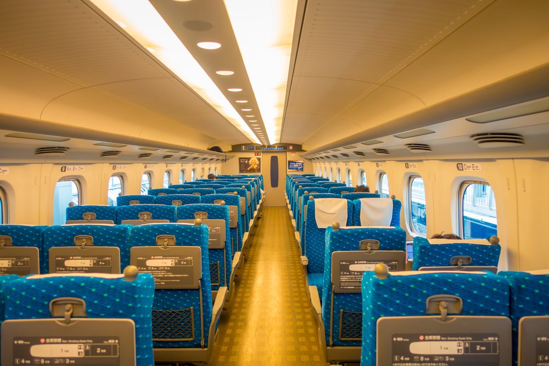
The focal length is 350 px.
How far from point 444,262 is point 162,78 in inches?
153

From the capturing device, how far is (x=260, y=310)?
5.59 m

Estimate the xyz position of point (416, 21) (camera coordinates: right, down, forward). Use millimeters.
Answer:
(1041, -1183, 2590)

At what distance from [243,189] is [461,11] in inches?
259

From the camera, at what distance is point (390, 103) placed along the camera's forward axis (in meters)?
5.06

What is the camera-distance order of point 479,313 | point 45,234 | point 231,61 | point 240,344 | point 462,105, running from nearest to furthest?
point 479,313 → point 462,105 → point 45,234 → point 231,61 → point 240,344

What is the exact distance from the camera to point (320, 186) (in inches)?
374

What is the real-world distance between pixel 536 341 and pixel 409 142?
4699 mm

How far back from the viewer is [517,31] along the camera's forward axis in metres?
2.33

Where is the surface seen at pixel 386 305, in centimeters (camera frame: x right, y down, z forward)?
(50, 55, 159)

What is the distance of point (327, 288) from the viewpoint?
10.4 ft

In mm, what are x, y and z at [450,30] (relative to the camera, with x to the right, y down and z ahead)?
(1323, -1147, 2664)

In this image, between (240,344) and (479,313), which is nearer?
(479,313)

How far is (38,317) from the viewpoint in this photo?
1632 mm

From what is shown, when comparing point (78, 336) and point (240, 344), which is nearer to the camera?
point (78, 336)

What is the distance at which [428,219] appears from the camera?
6.84 metres

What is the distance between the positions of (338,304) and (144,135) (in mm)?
6692

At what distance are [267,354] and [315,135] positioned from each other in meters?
10.9

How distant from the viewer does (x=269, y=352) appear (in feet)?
14.0

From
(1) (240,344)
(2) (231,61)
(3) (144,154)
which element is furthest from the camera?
(3) (144,154)

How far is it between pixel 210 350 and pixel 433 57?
3.38 m

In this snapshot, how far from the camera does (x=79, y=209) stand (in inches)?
199

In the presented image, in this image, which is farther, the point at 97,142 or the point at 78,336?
the point at 97,142
